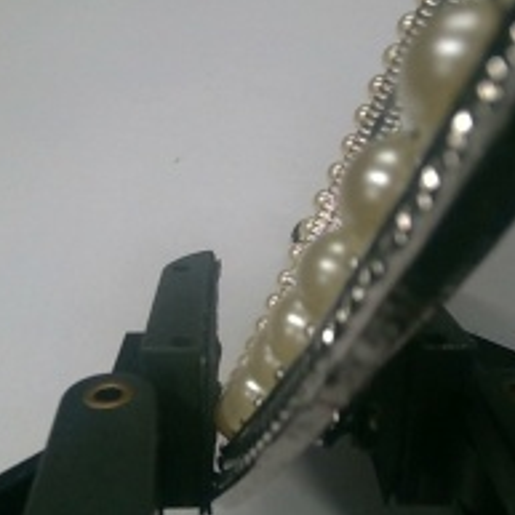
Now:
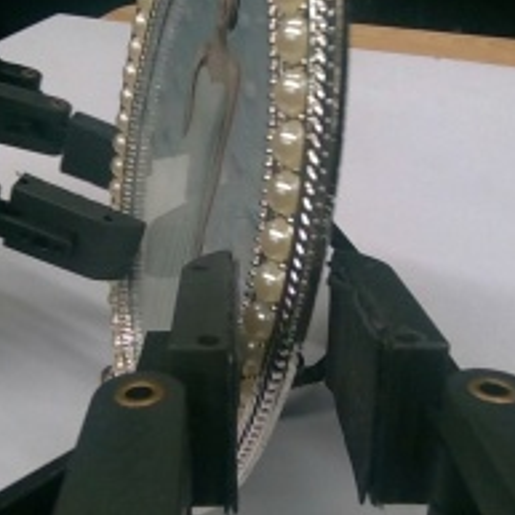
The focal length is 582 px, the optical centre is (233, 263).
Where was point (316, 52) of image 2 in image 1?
moved
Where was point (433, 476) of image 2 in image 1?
on the gripper
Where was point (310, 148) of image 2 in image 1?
moved
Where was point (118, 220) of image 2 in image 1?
moved
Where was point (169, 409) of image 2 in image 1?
on the gripper
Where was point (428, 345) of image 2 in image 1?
on the gripper
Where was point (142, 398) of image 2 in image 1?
on the gripper
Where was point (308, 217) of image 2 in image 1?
moved
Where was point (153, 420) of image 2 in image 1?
on the gripper
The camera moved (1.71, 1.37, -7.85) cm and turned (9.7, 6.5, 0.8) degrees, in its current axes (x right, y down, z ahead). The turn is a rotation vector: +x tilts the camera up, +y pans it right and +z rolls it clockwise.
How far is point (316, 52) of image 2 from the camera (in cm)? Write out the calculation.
Match in image 1: it moved, so can't triangulate
Estimated depth ≈ 8.7 cm
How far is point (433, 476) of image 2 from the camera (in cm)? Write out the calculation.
Match in image 1: it moves with the camera, so can't triangulate
Estimated depth ≈ 7.6 cm
